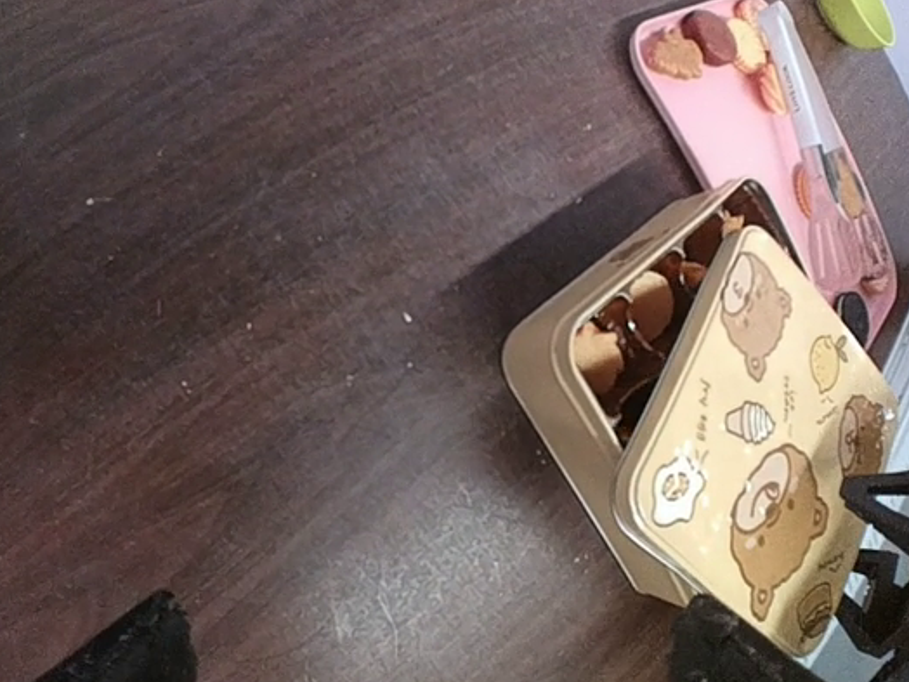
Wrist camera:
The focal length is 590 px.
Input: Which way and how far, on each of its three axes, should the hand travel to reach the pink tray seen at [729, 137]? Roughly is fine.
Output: right: 21 centimeters, up: 6 centimeters, forward: 32 centimeters
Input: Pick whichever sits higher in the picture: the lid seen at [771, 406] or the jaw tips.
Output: the lid seen at [771, 406]
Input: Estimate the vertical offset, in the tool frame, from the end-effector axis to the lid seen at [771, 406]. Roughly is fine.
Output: down: 5 centimeters
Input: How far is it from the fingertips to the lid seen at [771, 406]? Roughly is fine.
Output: about 24 centimeters
